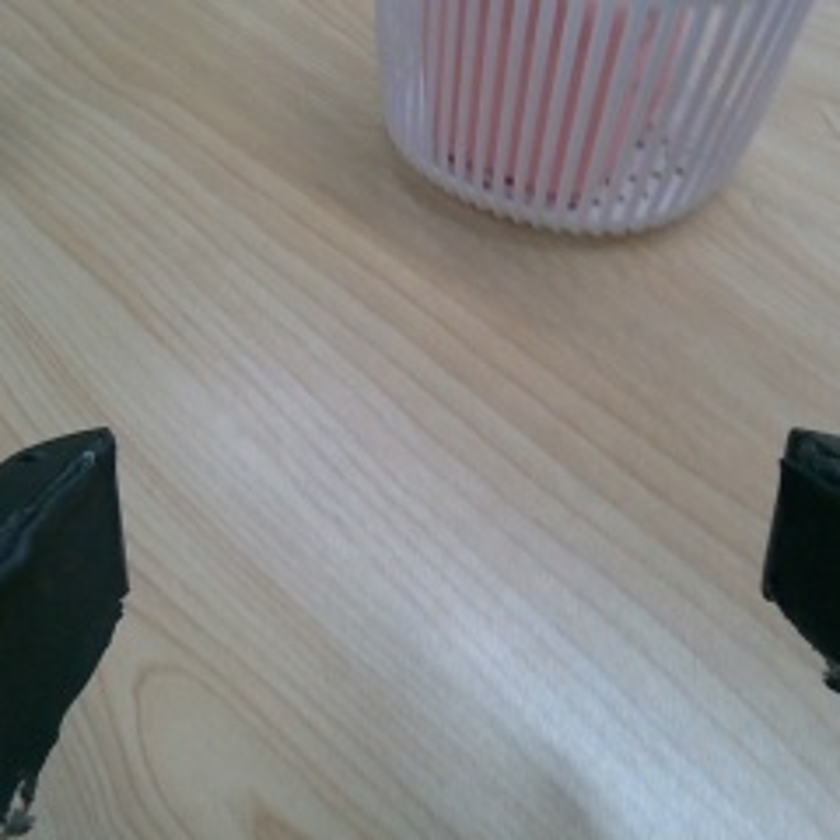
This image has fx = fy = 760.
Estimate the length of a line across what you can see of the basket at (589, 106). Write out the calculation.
Physical size ≈ 11.3 cm
Opposite edges: (386, 117), (761, 117)
Size in pixels = 761 - 386 = 375 px
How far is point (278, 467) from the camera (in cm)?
20.4
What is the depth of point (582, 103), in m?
0.20
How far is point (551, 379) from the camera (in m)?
0.21
